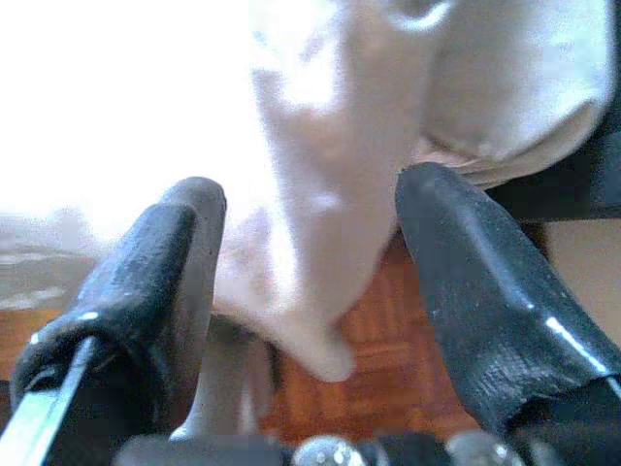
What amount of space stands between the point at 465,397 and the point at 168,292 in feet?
0.17

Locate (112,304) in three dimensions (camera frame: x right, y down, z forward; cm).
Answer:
(-2.8, 1.1, 5.6)

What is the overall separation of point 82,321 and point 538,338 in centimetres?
6.3

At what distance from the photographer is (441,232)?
0.07 m

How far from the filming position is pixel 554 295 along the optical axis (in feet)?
0.18

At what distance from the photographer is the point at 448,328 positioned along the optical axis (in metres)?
0.07

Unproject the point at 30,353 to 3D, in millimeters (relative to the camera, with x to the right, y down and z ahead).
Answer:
(-41, 18, 57)

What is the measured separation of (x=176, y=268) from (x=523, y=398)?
55 mm

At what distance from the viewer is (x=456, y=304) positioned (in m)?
0.07

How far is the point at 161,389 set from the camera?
59mm

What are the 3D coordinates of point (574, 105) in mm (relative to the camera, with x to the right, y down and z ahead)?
(169, -79, 251)

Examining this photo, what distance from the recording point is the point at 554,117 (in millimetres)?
253

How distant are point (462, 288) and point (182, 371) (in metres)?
0.05

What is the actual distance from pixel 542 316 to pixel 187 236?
0.182ft

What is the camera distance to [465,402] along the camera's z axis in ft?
0.22

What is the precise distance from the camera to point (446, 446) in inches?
1.96

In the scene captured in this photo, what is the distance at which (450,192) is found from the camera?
0.248 feet
